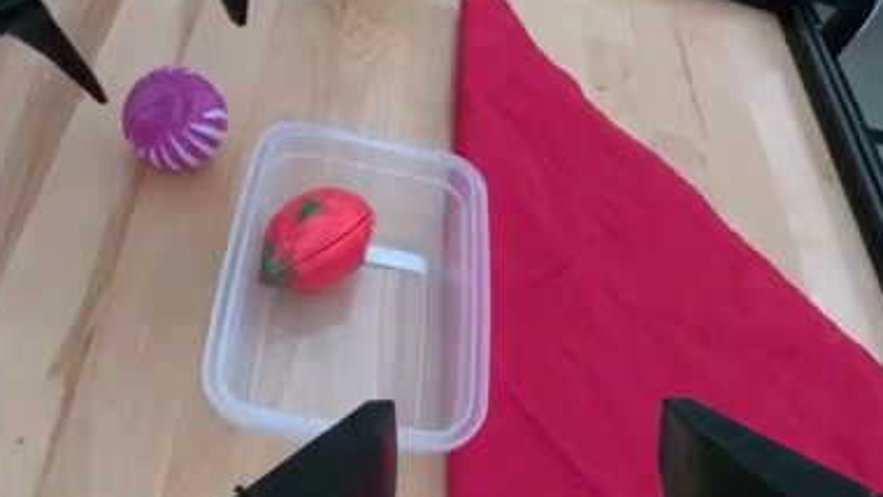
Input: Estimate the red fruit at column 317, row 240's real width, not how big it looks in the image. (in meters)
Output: 0.052 meters.
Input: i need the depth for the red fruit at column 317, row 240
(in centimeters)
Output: 36.0 centimeters.
